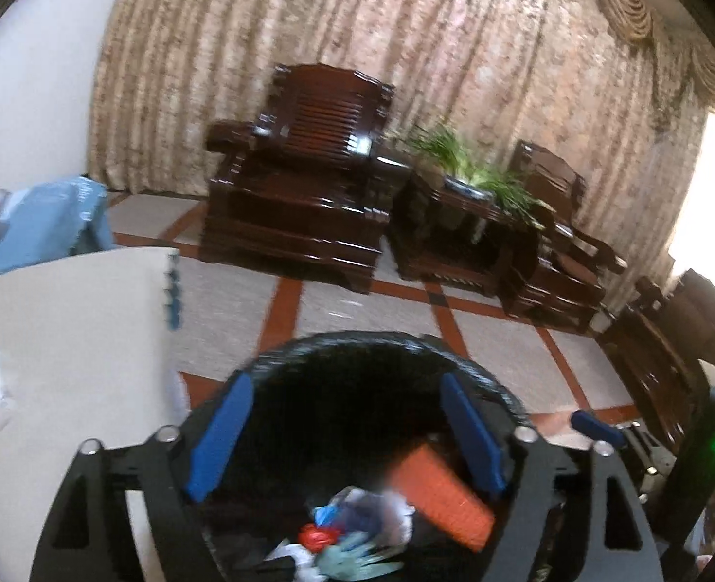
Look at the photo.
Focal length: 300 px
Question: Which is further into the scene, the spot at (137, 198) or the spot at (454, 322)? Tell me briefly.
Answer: The spot at (137, 198), by depth.

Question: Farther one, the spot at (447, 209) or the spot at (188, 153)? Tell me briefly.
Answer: The spot at (188, 153), I'd say.

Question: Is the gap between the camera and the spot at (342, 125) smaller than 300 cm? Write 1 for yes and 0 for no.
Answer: 1

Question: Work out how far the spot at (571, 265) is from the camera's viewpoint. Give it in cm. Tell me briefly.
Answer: About 146 cm.

